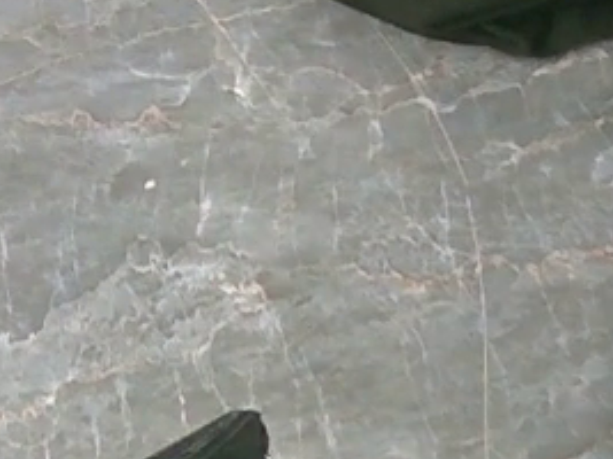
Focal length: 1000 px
Prompt: Is the separation between the spot at pixel 414,136 and the camera under 6 inches? Reply YES or NO.
Response: NO

Prompt: Looking at this photo, what's the depth of the spot at pixel 370,37? Round it. Say it as you would aloud.
Response: twelve inches

Prompt: What is the distance between the spot at pixel 412,262 and the spot at pixel 370,37, measured point to point? Round it. Say it as you would aloud.
Response: three inches

